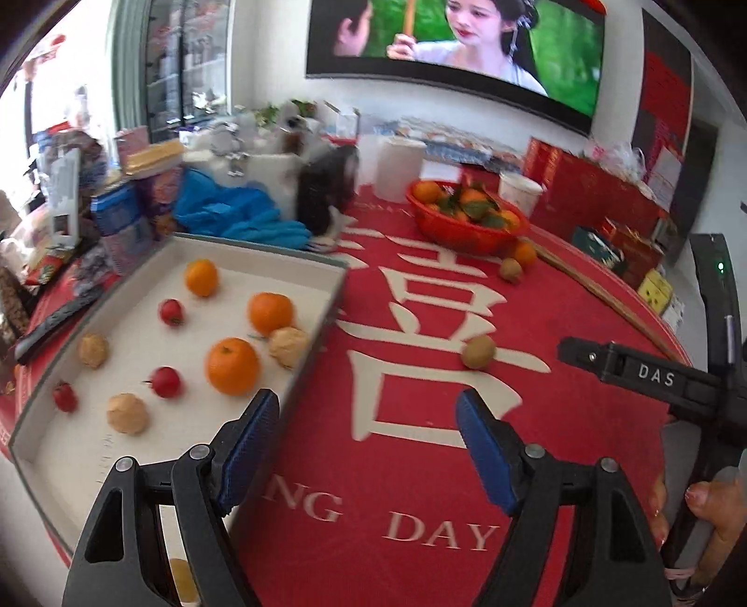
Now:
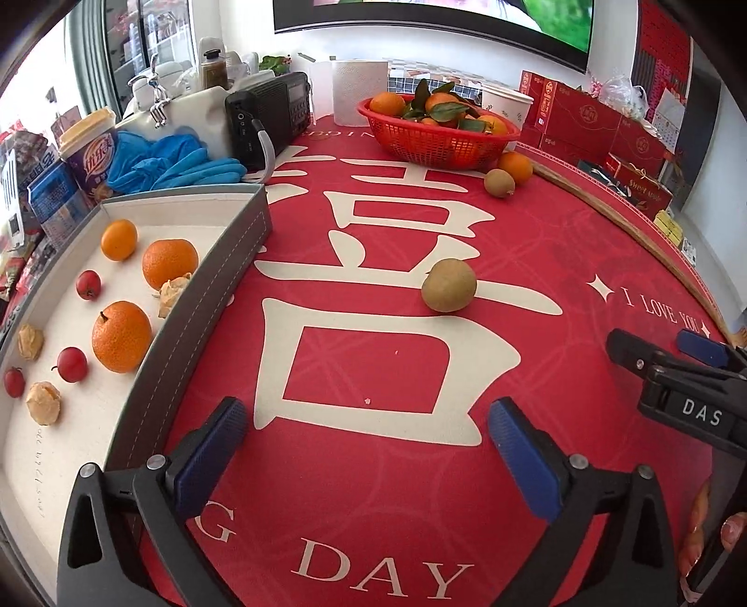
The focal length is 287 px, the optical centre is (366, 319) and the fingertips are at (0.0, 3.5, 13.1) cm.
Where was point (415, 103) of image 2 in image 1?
[452, 198]
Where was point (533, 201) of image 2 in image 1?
[536, 284]
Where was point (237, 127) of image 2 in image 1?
[304, 193]
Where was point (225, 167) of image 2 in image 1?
[296, 230]
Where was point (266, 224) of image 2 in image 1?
[344, 292]
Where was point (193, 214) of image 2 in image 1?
[282, 271]
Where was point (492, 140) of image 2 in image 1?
[509, 236]
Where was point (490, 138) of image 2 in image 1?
[508, 235]
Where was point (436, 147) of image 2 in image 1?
[466, 239]
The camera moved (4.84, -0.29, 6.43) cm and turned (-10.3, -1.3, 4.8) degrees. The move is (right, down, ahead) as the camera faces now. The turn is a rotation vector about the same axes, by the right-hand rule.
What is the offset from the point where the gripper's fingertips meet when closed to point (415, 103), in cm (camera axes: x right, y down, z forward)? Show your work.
In image 1: (452, 198)
Lens distortion: large, but it has little effect on this depth
Corrected for the turn = (452, 198) rotated by (10.3, 1.3, -4.8) degrees = (455, 122)
Shift in x = 455 - 415 = 40 px
Pixels from centre = 455 - 366 = 89 px
Depth = (focal length * move right - pixels from centre * move ahead) / shift = (287 * 4.84 - 89 * 6.43) / 40 = (1389.08 - 572.27) / 40 = 816.81 / 40 = 20.4 cm
Right of the camera ≈ 4.5 cm
Down from the camera ≈ -19.6 cm
Offset = (right, down, depth) - fingertips = (4.5, -19.6, 20.4) - (0.0, 3.5, 13.1) = (4.5, -23.1, 7.3) cm
Between the fingers? no
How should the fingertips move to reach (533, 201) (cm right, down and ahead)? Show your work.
In image 1: (536, 284)
Lens distortion: too large to triangulate
Depth ≈ 21.9 cm
Right of the camera ≈ 15.6 cm
Down from the camera ≈ -11.0 cm
Offset = (right, down, depth) - fingertips = (15.6, -11.0, 21.9) - (0.0, 3.5, 13.1) = (15.6, -14.5, 8.8) cm
Between the fingers? no
